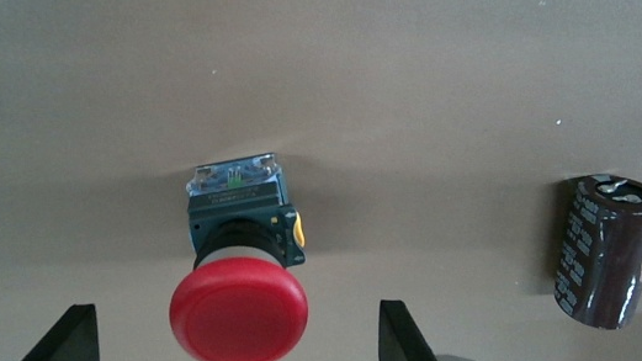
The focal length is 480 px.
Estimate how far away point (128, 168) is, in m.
0.20
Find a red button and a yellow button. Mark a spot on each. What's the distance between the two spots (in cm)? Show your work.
Red button: at (238, 313), depth ~ 13.2 cm
Yellow button: at (296, 229), depth ~ 16.7 cm
Offset in the image plane ~ 2.4 cm
Depth offset = 16.7 - 13.2 = 3.5 cm
Straight-line distance = sqrt(offset in the image plane**2 + depth offset**2) = sqrt(2.4**2 + 3.5**2) = 4.2 cm
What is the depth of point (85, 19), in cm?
17.1
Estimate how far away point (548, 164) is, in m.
0.20
